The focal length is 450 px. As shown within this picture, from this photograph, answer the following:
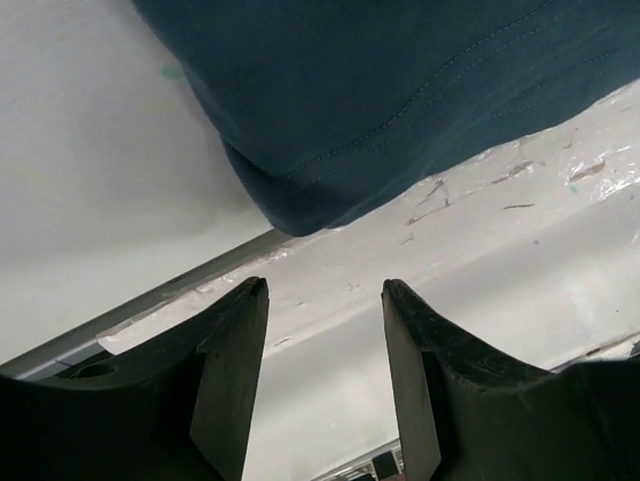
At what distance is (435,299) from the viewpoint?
0.941 feet

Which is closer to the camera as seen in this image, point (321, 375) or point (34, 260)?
point (34, 260)

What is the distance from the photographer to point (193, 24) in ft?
0.315

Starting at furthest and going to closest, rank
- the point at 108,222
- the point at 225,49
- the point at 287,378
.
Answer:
the point at 287,378 → the point at 108,222 → the point at 225,49

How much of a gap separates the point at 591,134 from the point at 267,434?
0.344m

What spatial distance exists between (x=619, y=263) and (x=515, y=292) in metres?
0.102

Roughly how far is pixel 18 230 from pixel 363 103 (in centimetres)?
11.4

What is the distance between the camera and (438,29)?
0.122 m

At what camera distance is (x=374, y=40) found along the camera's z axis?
0.116 metres

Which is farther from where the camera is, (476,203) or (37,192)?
(476,203)

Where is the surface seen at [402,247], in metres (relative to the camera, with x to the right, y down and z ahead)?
(0.039, 0.003, 0.212)

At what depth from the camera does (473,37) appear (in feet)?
0.421

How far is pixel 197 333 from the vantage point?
0.095 m

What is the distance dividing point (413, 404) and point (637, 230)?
30.1 cm

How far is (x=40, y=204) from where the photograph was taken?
0.139 meters

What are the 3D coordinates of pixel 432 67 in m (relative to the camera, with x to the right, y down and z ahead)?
(0.034, -0.052, 0.131)

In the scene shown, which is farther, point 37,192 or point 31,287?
point 31,287

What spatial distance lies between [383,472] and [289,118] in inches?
23.11

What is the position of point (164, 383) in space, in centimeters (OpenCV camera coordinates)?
(-2.3, 2.1, 6.8)

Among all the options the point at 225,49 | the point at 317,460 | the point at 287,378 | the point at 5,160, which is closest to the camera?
the point at 225,49

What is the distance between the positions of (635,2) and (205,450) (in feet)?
0.547

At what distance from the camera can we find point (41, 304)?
0.174m

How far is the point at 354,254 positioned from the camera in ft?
0.675
